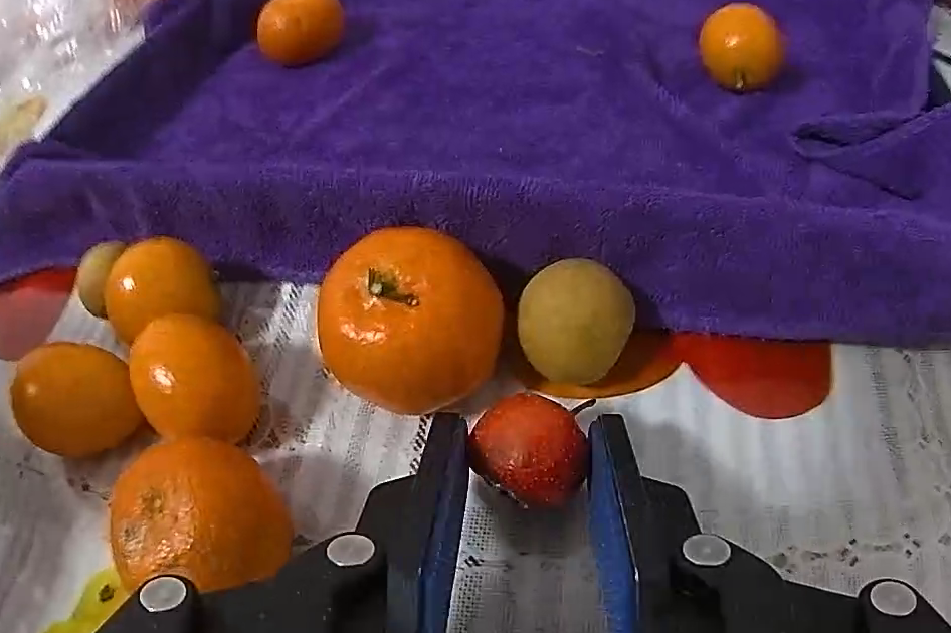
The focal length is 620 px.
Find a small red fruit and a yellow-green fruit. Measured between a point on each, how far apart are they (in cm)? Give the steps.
Small red fruit: pixel (529, 451), depth ≈ 10.6 cm
Yellow-green fruit: pixel (577, 323), depth ≈ 13.2 cm
Difference in the image plane ≈ 2.3 cm
Depth difference = 13.2 − 10.6 = 2.6 cm
Distance = √(difference in the image plane² + depth difference²) = √(2.3² + 2.6²) = 3.5 cm
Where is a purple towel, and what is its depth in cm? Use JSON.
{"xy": [517, 155], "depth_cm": 19.9}
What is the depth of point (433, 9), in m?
0.28
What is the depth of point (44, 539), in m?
0.12
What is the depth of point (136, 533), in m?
0.10
